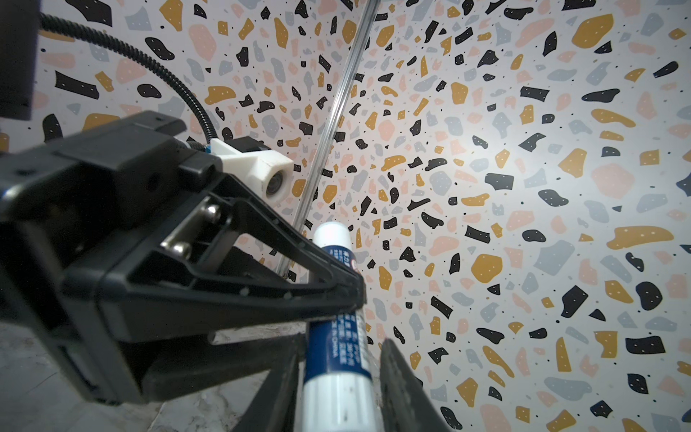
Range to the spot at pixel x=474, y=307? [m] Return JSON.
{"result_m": 0.554}
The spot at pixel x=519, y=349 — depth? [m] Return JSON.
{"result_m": 0.497}
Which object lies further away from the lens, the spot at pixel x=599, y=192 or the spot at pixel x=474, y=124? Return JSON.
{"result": "spot at pixel x=474, y=124"}
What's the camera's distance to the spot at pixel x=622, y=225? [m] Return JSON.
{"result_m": 0.436}
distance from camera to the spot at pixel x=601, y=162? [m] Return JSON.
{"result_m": 0.465}
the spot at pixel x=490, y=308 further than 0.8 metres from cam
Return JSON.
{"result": false}
